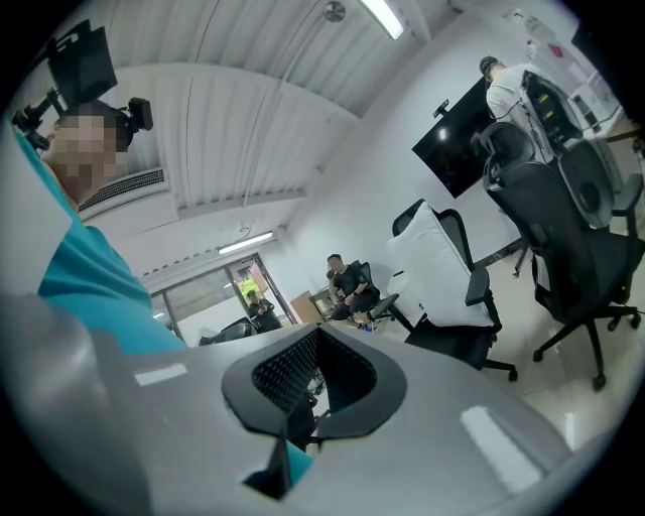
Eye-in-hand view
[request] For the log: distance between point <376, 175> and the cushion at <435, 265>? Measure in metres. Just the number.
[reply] 1.87
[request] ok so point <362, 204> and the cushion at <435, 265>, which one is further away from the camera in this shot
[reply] point <362, 204>
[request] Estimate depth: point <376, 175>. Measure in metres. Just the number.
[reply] 2.04
